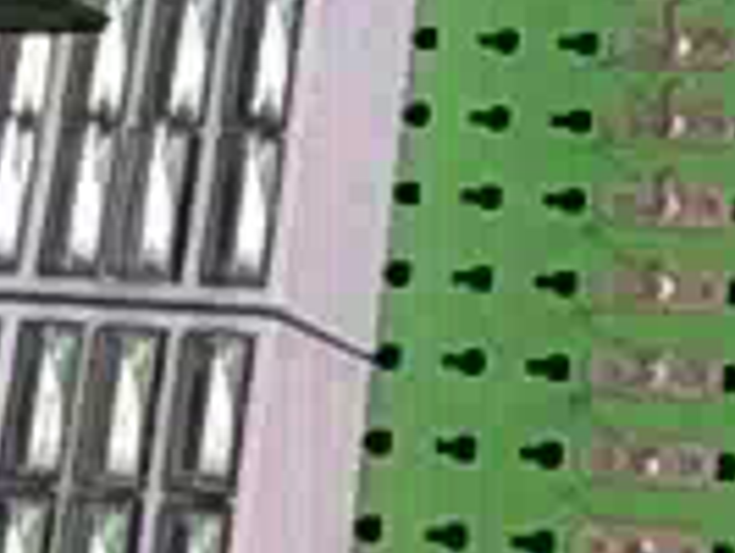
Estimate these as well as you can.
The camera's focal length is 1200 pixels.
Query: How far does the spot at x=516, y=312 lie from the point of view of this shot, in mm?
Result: Somewhere near 697 millimeters.
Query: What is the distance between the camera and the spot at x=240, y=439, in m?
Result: Maybe 0.560 meters.
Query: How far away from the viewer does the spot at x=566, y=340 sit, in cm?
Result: It's 68.4 centimeters away.
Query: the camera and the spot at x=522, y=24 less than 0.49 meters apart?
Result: No.
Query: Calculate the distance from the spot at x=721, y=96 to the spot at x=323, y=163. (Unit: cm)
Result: ~24.3 centimeters
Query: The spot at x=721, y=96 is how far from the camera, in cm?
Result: 68.8 centimeters, roughly.
